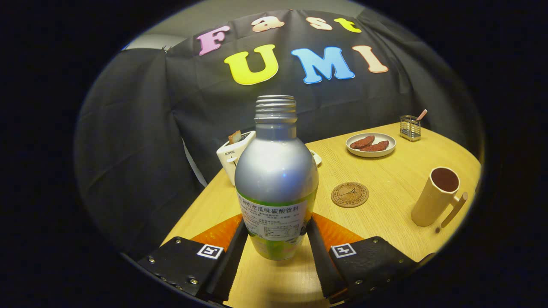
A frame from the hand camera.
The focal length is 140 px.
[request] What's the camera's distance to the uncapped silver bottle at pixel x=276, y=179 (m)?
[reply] Maybe 0.079 meters.
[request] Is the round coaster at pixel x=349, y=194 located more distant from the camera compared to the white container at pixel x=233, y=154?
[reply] no
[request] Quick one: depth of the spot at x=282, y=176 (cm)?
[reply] It's about 7.9 centimeters away.
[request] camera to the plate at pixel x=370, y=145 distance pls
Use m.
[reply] It's roughly 0.490 meters from the lens.
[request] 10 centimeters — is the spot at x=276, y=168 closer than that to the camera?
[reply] yes
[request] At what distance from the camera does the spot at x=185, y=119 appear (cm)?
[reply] I'd say 72.1 centimeters.
